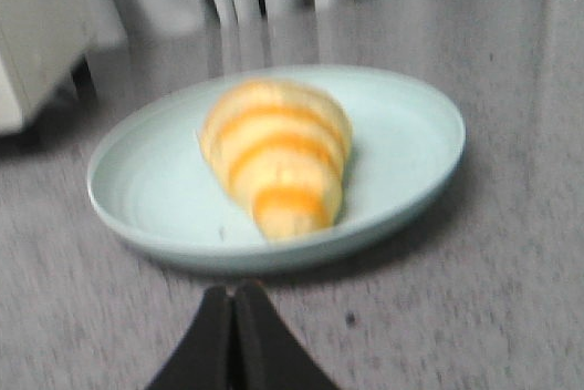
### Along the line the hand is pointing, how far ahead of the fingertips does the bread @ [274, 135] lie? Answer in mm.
158 millimetres.

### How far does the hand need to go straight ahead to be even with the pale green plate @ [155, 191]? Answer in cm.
19.6 centimetres.

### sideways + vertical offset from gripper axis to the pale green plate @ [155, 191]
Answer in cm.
Left by 4.5 centimetres, down by 4.8 centimetres.

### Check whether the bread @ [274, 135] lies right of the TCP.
Yes.

